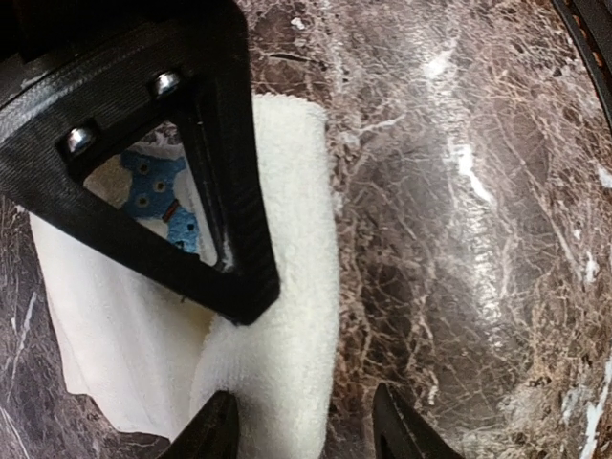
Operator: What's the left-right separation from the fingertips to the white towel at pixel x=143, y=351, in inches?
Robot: Just about 2.4 in left.
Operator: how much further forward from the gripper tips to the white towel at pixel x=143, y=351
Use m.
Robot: Approximately 0.019 m.
